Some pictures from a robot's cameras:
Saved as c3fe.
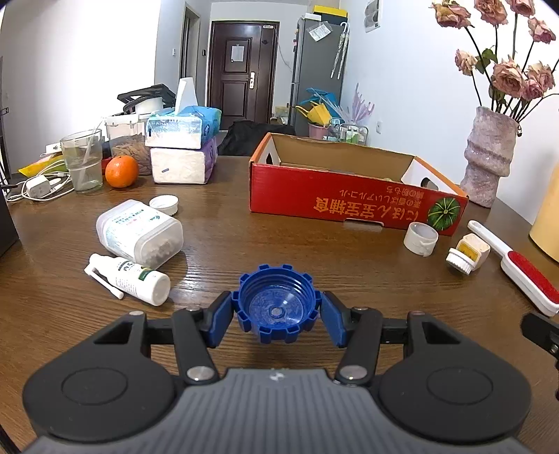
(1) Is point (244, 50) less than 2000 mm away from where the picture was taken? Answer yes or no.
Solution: no
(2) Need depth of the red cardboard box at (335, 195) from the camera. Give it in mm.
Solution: ~331 mm
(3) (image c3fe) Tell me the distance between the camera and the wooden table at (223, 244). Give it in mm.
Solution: ~288 mm
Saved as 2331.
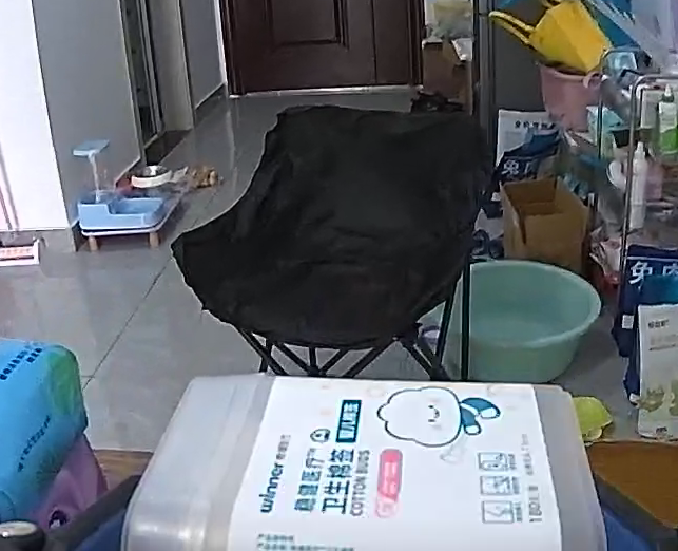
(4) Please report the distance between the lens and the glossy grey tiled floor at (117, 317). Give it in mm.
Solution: ~2232 mm
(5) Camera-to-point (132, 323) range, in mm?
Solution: ~2208 mm
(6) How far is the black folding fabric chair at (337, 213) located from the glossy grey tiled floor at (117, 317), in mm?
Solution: ~930 mm
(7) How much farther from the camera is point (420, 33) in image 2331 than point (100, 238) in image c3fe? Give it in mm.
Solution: 4087 mm
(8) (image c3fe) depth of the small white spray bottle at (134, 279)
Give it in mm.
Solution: ~190 mm
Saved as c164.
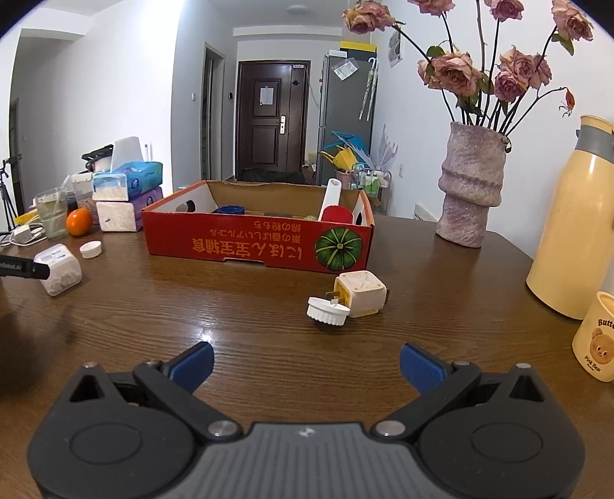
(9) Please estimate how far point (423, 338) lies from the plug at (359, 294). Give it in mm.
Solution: ~80 mm
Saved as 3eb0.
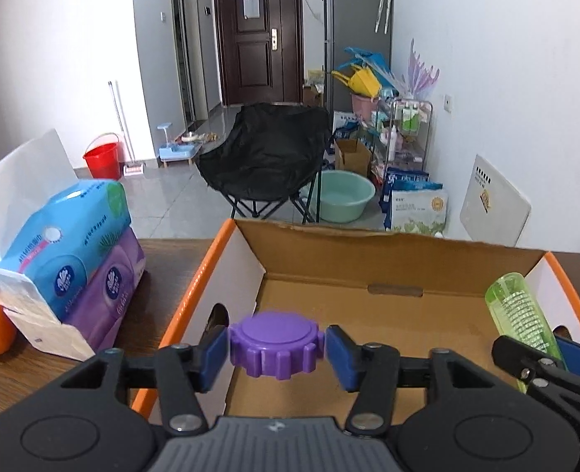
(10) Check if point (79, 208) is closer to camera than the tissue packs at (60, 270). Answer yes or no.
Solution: no
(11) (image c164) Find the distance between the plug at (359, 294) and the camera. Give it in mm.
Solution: ~279 mm
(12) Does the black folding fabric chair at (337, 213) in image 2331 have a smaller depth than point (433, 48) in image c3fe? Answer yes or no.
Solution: no
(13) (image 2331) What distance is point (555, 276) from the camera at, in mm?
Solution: ~1886 mm
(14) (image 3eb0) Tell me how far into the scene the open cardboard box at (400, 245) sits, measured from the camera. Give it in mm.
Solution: ~266 mm
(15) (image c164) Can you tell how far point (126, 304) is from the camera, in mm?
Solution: ~281 mm
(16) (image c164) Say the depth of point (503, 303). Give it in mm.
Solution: ~332 mm
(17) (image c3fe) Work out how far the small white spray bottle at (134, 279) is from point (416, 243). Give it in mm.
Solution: ~313 mm
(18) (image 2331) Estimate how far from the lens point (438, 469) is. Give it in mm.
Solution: ~121 mm
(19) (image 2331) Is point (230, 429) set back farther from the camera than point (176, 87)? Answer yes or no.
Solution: no
